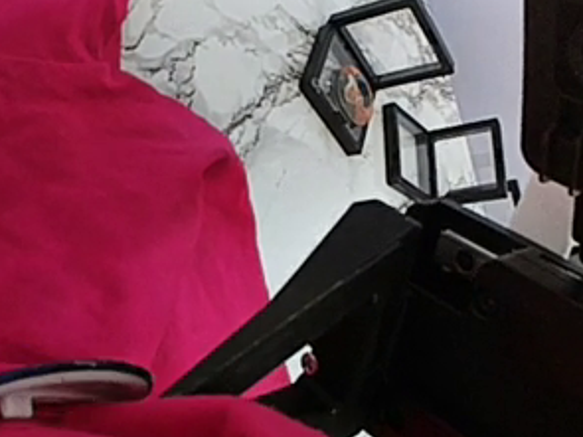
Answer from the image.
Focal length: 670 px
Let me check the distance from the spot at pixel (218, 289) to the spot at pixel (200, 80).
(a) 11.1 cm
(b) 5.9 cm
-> (a) 11.1 cm
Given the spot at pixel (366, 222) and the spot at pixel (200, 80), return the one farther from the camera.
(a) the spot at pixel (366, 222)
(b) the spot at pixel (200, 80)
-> (b) the spot at pixel (200, 80)
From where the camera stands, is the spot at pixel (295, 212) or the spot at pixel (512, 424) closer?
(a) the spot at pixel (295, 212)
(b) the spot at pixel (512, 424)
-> (b) the spot at pixel (512, 424)
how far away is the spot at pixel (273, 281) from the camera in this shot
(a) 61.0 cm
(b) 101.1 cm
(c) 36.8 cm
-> (c) 36.8 cm
